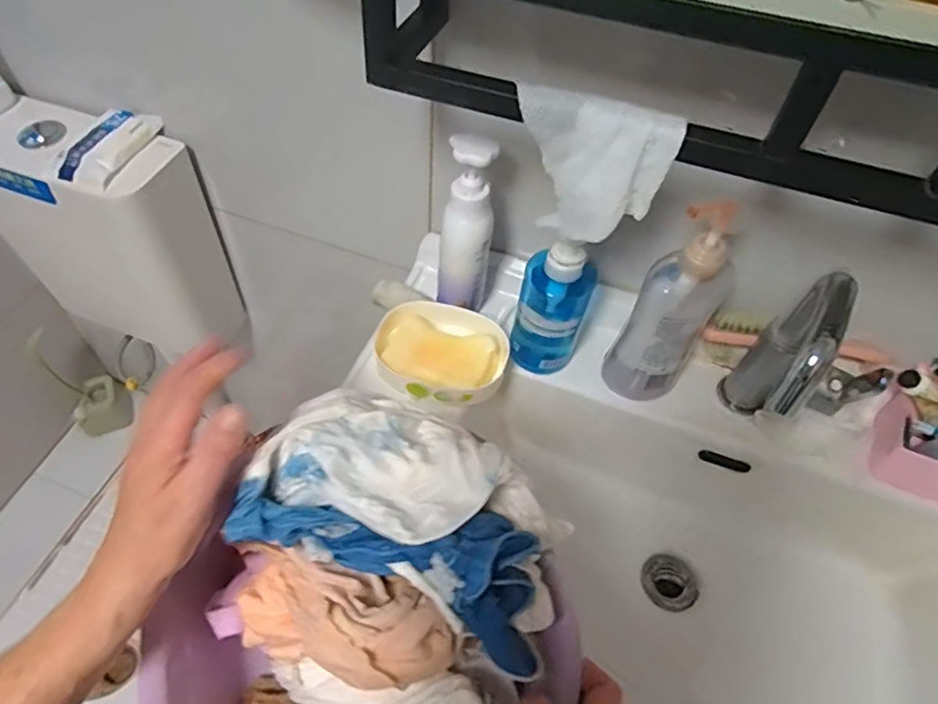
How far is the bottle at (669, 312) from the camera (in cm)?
55.7
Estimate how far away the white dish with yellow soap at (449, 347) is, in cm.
63.3
